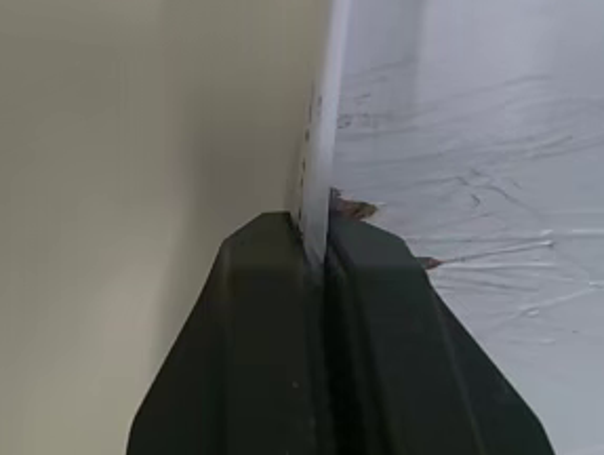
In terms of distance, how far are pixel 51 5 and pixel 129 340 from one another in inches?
1.79

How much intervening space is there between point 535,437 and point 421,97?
0.049 m

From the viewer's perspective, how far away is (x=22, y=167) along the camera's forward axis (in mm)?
106

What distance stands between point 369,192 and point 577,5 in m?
0.035

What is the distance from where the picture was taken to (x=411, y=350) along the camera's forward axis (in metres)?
0.071

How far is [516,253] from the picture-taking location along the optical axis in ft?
0.364

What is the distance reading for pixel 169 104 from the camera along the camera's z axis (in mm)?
108

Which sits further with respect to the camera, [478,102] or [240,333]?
[478,102]

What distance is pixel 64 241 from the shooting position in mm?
108

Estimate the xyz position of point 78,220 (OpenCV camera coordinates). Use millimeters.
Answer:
(-30, -1, 108)

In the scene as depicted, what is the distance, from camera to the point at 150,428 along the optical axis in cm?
6.6

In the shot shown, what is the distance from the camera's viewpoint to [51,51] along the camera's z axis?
0.105m

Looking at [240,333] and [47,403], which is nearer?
[240,333]

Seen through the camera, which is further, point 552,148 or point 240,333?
point 552,148

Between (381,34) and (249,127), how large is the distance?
0.84 inches

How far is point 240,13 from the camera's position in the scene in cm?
10.7

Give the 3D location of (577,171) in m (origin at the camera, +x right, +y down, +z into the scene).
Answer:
(0.035, -0.007, 0.110)

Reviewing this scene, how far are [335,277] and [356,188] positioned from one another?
2.7 cm

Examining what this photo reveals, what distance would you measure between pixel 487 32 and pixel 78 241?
0.059 m

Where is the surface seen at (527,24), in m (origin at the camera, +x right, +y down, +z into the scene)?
(0.028, -0.026, 0.105)

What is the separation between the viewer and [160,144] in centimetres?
10.8
